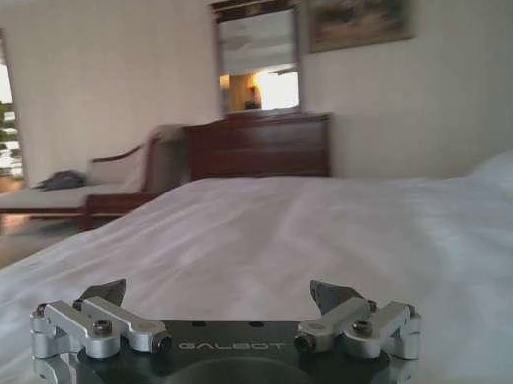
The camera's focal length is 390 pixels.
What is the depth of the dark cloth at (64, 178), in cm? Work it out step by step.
Physical span ~ 44.7 cm
Endpoints: (40, 181), (85, 177)
Span in pixels = sqrt((85 - 40)**2 + (181 - 177)**2) = 45 px
Depth = focal length * physical span / span in pixels = 390 * 44.7 / 45 = 387.4 cm
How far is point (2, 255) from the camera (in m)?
3.071
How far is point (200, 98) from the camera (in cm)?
355.9
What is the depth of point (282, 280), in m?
0.541
